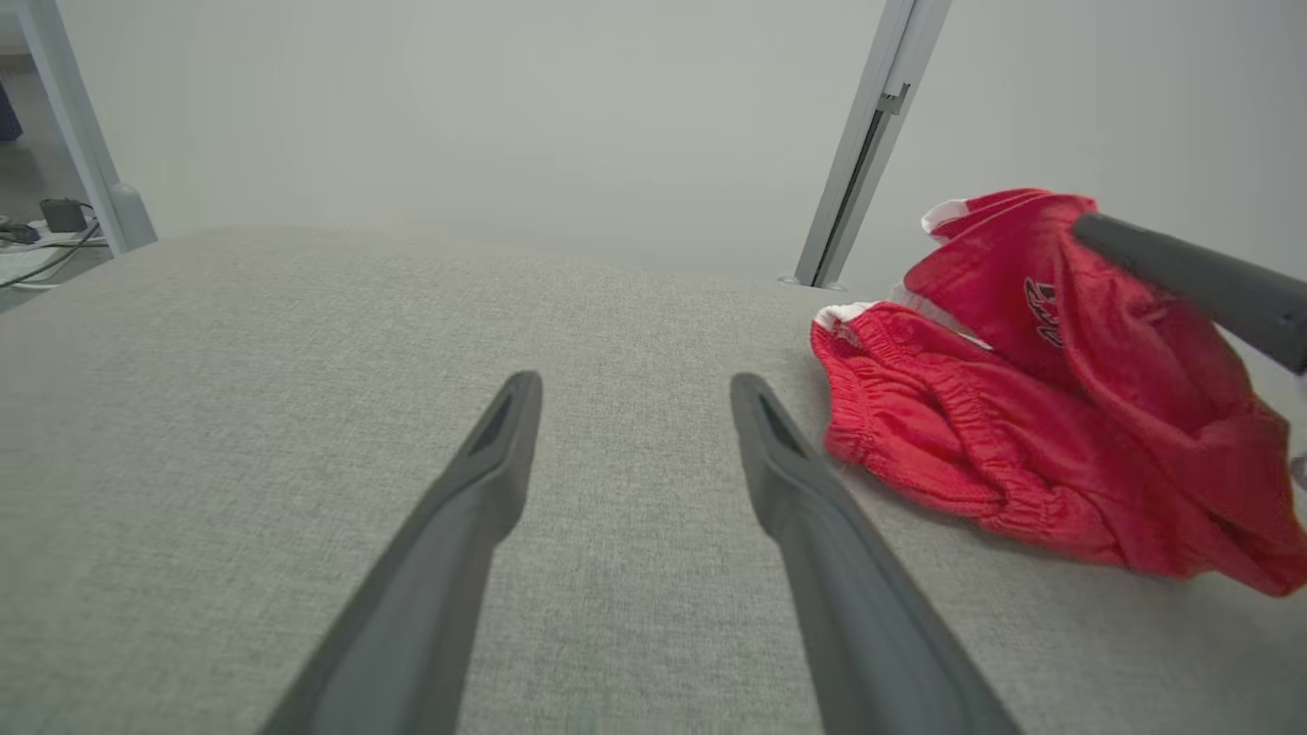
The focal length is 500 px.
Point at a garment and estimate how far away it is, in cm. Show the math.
Position in the image: (949, 439)
Opposite edges: (1029, 543), (1133, 227)
Size in pixels = √((1133 − 1029)² + (543 − 227)²) = 333 px
Physical size ≈ 12.8 cm
Depth = focal length × physical size ÷ size in pixels = 500 × 12.8 ÷ 333 = 19.2 cm
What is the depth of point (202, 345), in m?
0.246
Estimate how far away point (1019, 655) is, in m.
0.167
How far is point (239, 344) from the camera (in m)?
0.250
